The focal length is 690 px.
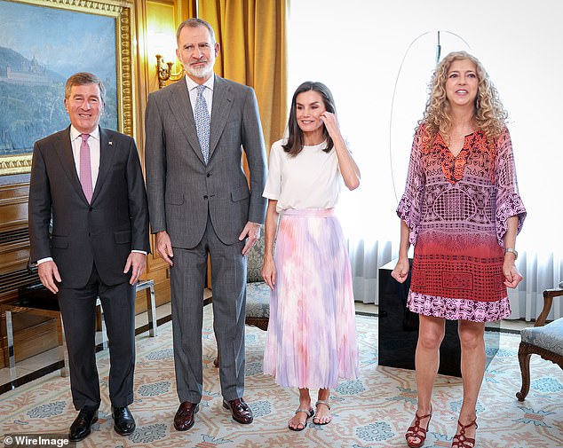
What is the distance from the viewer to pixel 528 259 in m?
4.89

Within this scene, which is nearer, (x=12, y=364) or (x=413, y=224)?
(x=413, y=224)

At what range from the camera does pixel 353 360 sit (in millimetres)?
3215

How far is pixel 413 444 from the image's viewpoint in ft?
9.93

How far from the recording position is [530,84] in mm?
4715

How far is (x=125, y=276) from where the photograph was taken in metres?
3.13

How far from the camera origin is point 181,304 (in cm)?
321

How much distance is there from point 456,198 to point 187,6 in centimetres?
365

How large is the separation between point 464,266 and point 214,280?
1.15m

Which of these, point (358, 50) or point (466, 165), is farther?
point (358, 50)

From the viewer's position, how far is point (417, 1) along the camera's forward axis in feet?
16.3

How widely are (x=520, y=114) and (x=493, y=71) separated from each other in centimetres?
36

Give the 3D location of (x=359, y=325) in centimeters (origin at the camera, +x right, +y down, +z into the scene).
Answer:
(56, 73, 498)

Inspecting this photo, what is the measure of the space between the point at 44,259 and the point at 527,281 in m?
3.40

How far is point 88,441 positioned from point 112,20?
304cm

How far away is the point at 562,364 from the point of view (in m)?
3.31

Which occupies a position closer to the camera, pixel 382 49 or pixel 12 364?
pixel 12 364

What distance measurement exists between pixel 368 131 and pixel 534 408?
2521 mm

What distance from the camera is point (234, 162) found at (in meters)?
3.18

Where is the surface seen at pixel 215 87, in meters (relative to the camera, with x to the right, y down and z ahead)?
(-0.30, -0.63, 3.16)

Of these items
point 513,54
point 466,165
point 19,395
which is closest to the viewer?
point 466,165

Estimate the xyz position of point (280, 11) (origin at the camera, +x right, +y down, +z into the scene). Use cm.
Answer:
(-1, -165, 534)

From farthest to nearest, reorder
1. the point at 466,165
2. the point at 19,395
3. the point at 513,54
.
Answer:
the point at 513,54
the point at 19,395
the point at 466,165
